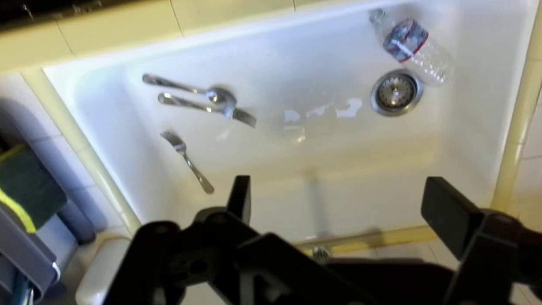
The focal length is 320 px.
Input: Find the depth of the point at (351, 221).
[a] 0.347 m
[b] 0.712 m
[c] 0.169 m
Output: b
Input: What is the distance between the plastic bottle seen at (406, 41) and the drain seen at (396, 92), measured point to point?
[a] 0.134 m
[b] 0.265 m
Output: a
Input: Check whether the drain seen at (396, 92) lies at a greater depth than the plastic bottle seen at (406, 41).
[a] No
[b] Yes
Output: b
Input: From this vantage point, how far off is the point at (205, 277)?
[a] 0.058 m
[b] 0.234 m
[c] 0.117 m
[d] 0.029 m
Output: c
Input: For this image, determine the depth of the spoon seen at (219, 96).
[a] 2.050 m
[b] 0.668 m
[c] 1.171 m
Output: b
